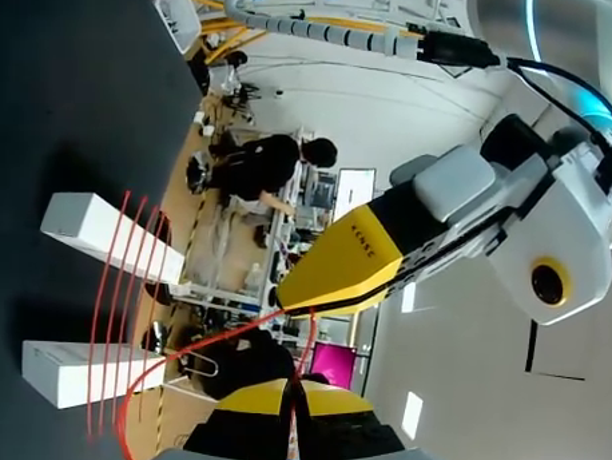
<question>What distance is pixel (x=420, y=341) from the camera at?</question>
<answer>Around 3.60m.</answer>
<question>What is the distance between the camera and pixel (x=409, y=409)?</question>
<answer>Around 3.14m.</answer>
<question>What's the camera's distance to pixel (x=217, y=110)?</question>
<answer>Around 2.26m.</answer>
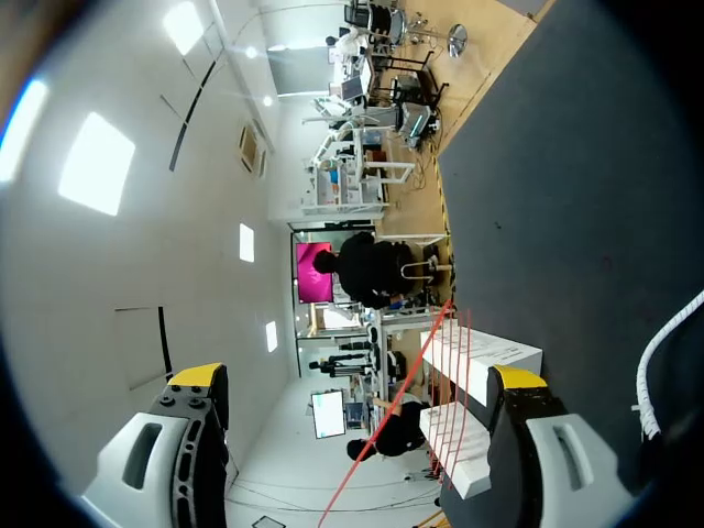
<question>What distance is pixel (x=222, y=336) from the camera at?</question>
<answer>Around 2.59m.</answer>
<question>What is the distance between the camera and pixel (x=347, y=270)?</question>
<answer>Around 1.74m.</answer>
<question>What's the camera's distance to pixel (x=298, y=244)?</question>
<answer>Around 2.25m.</answer>
